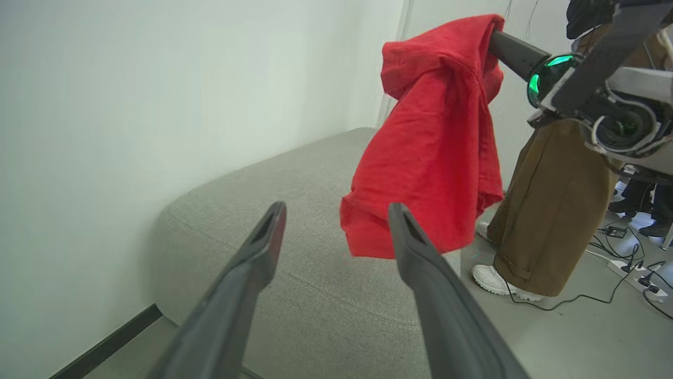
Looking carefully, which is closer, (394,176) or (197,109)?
(394,176)

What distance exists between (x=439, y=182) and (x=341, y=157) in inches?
20.00

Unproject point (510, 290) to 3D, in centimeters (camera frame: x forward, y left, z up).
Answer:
(91.2, -63.1, -33.9)

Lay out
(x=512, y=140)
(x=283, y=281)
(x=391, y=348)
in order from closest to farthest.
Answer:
(x=391, y=348) → (x=283, y=281) → (x=512, y=140)

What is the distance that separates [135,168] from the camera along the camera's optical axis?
0.440 meters

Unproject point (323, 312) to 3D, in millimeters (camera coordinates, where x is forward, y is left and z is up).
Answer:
(348, 22, -158)

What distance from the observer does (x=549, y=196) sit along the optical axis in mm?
718

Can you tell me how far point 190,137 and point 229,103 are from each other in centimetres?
12.4

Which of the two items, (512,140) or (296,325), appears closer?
(296,325)

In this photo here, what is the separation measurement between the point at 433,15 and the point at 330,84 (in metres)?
0.650

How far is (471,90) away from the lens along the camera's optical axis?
228 mm

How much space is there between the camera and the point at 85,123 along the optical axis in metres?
0.351

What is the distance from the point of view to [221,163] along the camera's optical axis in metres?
0.627

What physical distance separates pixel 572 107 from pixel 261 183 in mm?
491

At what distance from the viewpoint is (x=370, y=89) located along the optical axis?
4.163 feet

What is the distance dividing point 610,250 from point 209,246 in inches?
78.14

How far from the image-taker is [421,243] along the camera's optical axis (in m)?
0.100

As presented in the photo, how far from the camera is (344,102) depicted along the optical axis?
1.069 meters

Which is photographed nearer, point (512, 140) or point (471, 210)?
point (471, 210)

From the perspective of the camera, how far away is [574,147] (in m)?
0.647

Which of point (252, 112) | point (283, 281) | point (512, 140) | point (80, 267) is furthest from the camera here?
point (512, 140)

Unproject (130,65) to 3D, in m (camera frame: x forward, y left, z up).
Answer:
(0.378, 0.329, 0.209)

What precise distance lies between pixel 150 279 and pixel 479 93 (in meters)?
0.608
